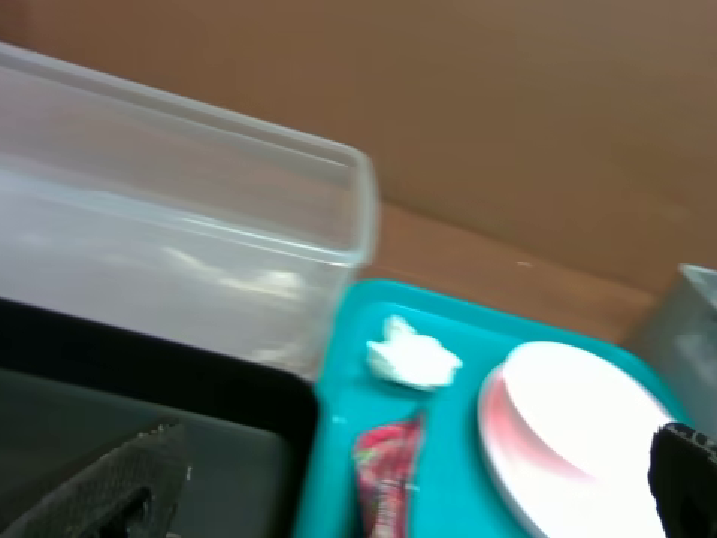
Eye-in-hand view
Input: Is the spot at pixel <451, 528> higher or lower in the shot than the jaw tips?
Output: Lower.
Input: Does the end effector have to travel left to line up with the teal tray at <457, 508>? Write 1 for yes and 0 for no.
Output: 0
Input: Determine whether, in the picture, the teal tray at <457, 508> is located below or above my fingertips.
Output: Below.
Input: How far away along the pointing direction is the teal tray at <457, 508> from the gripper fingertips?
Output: 11.9 centimetres forward.
